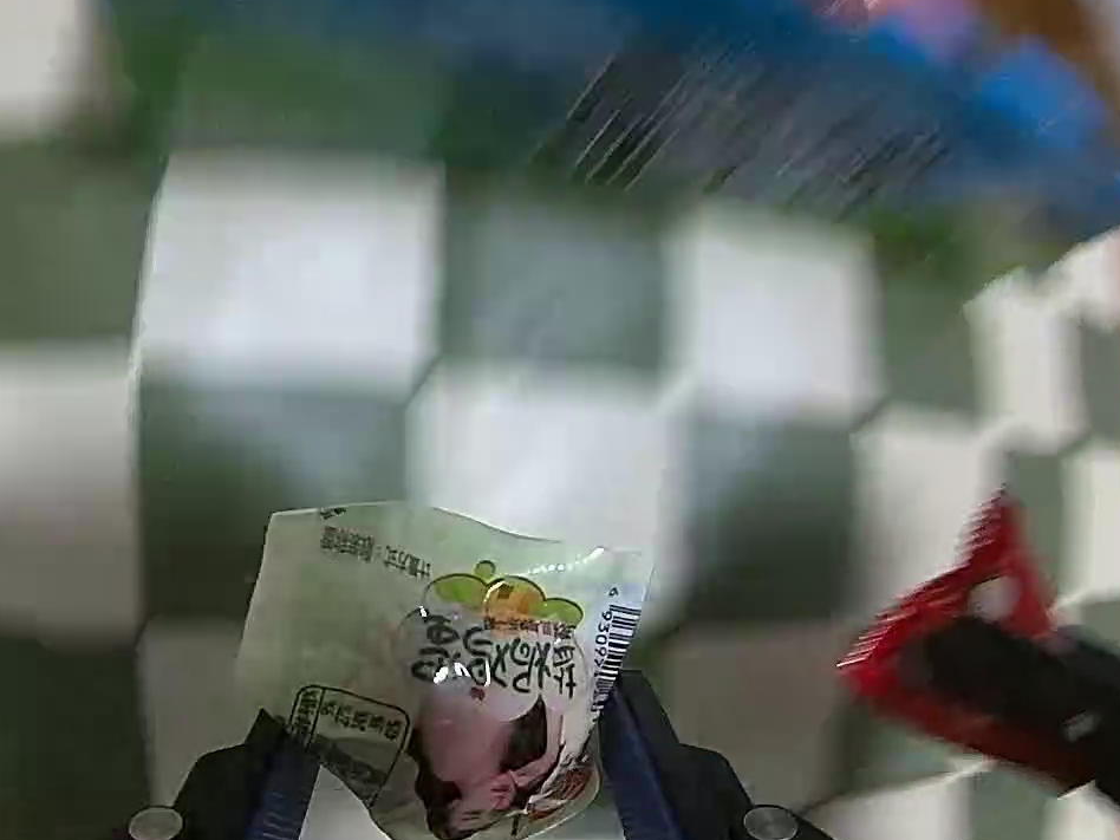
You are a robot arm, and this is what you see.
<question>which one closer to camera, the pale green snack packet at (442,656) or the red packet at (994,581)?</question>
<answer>pale green snack packet</answer>
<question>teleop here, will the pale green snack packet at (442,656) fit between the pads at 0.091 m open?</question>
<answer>yes</answer>
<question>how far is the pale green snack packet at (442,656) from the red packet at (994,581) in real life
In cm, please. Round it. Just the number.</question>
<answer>13</answer>
